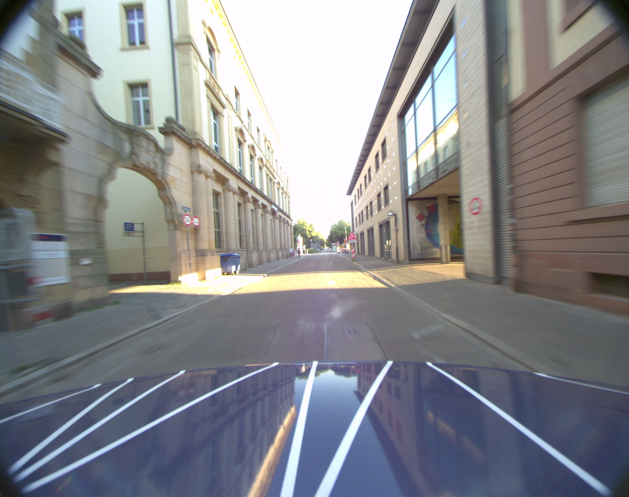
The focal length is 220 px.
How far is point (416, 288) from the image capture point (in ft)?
25.7

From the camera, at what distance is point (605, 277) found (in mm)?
3801

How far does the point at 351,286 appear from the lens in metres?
9.11

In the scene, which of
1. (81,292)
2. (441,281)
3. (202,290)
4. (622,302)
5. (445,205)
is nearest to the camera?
(622,302)

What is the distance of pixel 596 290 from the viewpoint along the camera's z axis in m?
4.06

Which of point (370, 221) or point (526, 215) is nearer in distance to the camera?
point (526, 215)

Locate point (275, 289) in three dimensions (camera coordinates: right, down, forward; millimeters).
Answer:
(-1722, 1643, 9529)

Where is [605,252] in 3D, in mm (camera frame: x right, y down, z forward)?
(5015, 17, 3827)

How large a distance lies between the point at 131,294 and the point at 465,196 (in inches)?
520

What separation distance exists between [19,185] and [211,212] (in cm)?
772

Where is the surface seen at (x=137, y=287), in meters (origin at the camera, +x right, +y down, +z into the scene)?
(-8.46, 1.75, 10.46)

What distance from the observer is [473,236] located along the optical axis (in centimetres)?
731

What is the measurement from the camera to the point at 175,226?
33.3 feet

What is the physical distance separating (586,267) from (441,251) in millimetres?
9702

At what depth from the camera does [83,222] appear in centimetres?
628

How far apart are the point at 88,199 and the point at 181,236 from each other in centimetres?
421

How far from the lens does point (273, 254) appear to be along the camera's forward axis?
25.5 meters

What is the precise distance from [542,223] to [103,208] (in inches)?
464

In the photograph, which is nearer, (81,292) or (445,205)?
(81,292)

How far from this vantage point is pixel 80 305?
19.5 ft

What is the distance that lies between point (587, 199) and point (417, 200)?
10.0 m

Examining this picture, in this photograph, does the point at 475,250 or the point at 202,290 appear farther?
the point at 202,290

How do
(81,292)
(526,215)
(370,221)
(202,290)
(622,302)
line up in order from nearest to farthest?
(622,302), (526,215), (81,292), (202,290), (370,221)
